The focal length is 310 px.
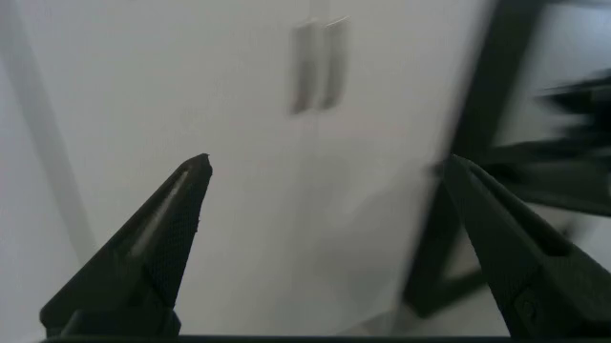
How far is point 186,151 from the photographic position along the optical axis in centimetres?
37.6

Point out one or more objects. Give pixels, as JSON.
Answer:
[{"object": "cabinet handles", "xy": [332, 67]}]

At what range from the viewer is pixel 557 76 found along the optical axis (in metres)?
0.566
